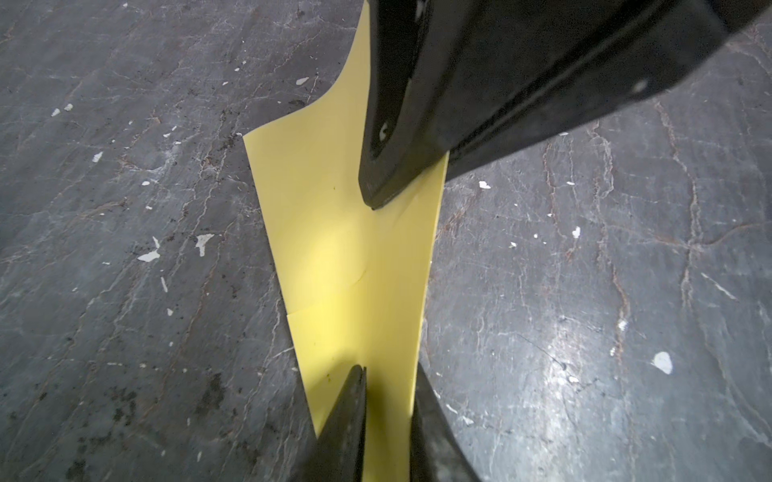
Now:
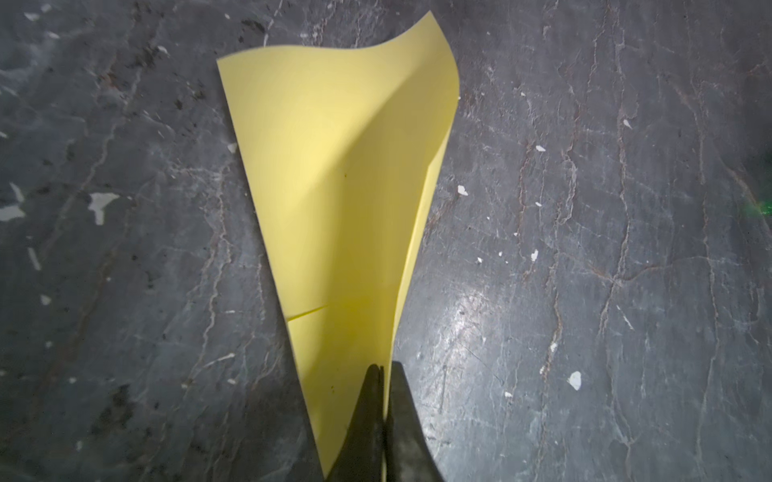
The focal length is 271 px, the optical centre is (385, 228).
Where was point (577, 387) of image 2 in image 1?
[667, 370]
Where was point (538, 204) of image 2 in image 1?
[570, 183]
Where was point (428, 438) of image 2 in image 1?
[486, 426]
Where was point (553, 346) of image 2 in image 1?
[621, 324]
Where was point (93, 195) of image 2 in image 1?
[198, 237]
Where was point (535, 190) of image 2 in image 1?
[564, 171]
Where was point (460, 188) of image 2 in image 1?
[481, 183]
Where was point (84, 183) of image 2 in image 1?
[193, 230]
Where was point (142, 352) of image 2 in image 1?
[230, 347]
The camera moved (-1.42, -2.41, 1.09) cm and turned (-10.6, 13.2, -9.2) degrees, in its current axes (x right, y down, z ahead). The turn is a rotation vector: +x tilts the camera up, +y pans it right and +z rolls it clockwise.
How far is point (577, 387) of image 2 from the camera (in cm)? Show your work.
Match in image 1: (667, 370)
Lens distortion: small, but non-square pixels can throw off triangulation
Depth by eye: about 12.4 cm
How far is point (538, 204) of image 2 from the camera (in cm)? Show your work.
Match in image 1: (570, 183)
Lens distortion: small
Corrected for the turn = (570, 183) rotated by (10.6, -13.2, 9.2) degrees = (502, 162)
Disparity in y = 162 - 204 = -42 px
Pixels from centre = 162 - 228 = -66 px
Depth = (focal length * move down - pixels from centre * move ahead) / disparity = (271 * (-2.41) - (-66) * 1.09) / (-42) = (-653.11 - (-71.94)) / (-42) = -581.17 / (-42) = 13.8 cm
